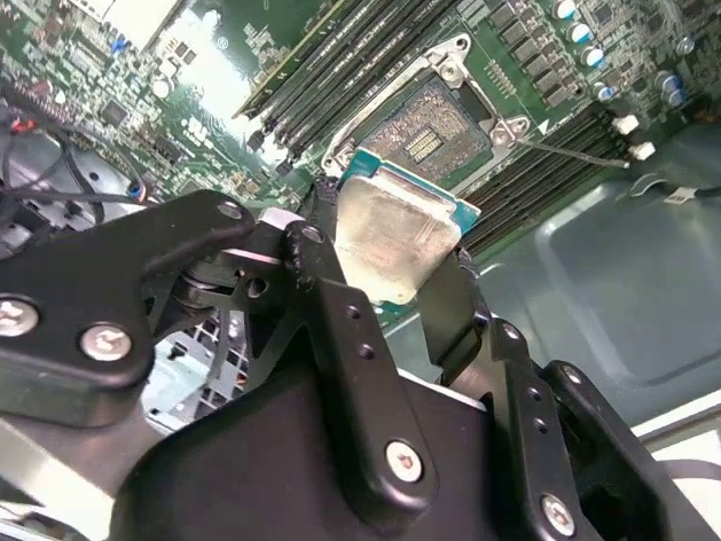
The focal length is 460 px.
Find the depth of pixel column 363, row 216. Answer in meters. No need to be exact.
0.14 m.
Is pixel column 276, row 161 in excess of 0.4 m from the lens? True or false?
false
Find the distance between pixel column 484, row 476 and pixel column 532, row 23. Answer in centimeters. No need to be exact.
~22 cm
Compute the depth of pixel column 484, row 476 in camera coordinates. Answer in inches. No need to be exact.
Roughly 3 in from the viewpoint.
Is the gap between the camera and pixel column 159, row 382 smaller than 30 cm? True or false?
true
